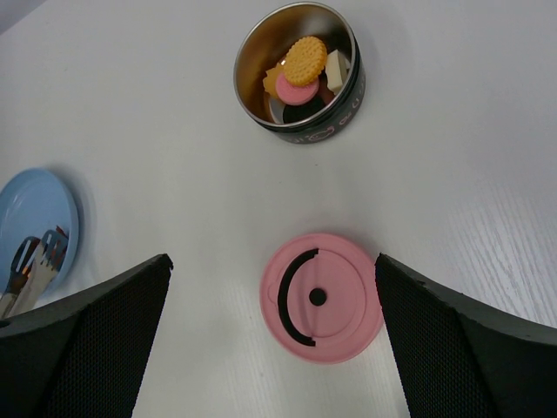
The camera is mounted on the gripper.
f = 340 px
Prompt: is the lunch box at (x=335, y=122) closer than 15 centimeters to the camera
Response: No

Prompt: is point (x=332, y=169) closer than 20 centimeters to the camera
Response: No

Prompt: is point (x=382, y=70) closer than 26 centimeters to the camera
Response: No

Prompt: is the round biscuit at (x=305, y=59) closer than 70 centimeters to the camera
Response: Yes

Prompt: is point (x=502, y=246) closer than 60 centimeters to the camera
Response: Yes

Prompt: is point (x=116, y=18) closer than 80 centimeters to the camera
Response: Yes

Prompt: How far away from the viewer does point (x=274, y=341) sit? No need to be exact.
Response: 35 centimeters

